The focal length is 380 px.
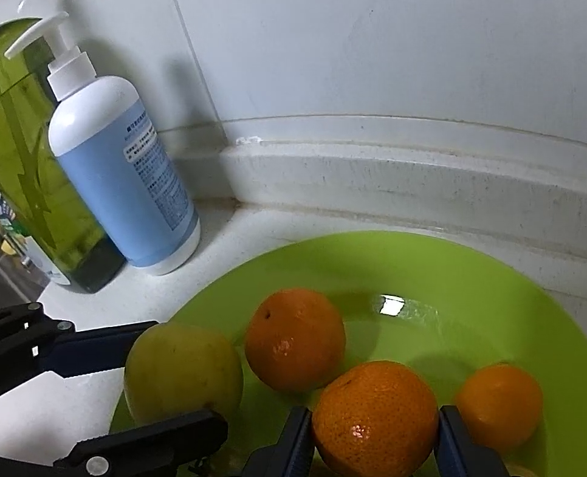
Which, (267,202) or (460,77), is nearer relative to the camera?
(460,77)

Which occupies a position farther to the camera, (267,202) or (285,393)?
(267,202)

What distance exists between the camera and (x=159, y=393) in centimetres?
11.9

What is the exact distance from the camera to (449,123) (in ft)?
0.574

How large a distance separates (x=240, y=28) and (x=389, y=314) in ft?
0.585

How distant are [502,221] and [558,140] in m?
0.055

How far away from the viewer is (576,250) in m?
0.160

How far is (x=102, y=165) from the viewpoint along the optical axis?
0.188 metres

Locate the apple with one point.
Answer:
(183, 374)

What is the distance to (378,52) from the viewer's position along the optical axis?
0.169 meters

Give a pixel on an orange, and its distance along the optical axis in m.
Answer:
(376, 420), 0.091 m

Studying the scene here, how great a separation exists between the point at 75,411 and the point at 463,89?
282 mm

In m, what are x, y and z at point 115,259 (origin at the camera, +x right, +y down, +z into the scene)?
(-0.140, 0.010, 0.271)

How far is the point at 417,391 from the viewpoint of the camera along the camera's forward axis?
97 mm

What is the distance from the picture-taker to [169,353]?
0.413ft

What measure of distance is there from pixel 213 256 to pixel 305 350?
13.2 cm

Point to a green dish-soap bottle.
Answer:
[13,139]

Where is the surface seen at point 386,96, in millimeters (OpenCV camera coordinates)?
(45, -76, 184)

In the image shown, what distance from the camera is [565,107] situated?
0.438 feet

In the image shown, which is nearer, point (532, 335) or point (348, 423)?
point (348, 423)
